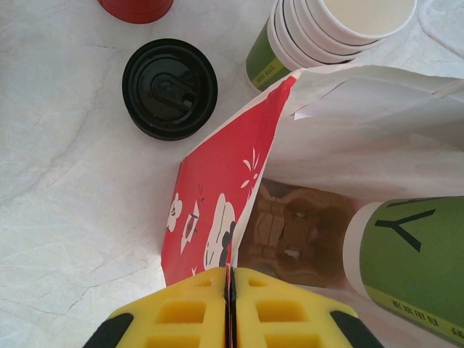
From the lens, the table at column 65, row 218 is about 0.29 m away.
In reality, the loose black lid is 0.09 m wide.
